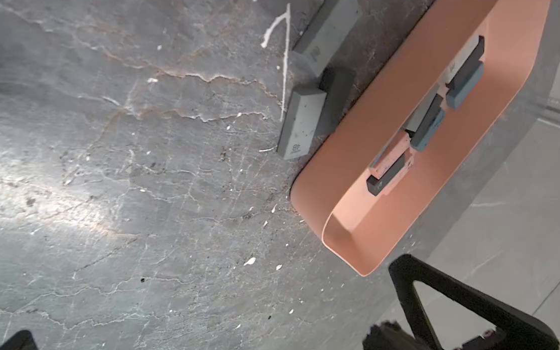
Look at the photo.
The depth of the point at (11, 326) is 15.3 cm.
From where the picture was taken, the point at (84, 187) is about 14.7 cm away.
The estimated distance from the point at (349, 139) to the point at (84, 187) is 19.1 cm.
The point at (11, 326) and the point at (241, 54) are 18.3 cm apart.
Relative to the camera, the point at (349, 139) sits at a depth of 27.0 cm.
The estimated depth of the point at (377, 131) from the camera is 26.3 cm.
Measured from the camera, the farther of the point at (14, 127) and the point at (241, 54) is the point at (241, 54).
